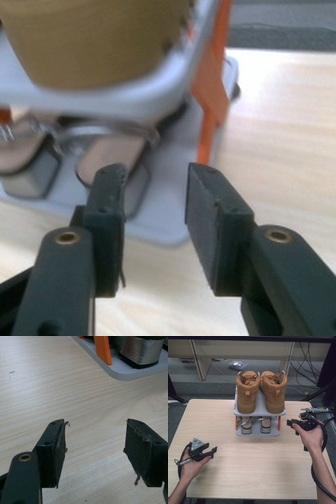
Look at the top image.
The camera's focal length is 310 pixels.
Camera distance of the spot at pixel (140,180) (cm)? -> The spot at pixel (140,180) sits about 27.8 cm away.
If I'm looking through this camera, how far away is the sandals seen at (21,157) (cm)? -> It's about 26.5 cm away.
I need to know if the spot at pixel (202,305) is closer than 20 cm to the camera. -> No
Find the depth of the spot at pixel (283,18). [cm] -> I'd estimate 155.0 cm.
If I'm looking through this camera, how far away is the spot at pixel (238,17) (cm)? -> It's 161.7 cm away.
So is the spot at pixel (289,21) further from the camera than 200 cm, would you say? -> No
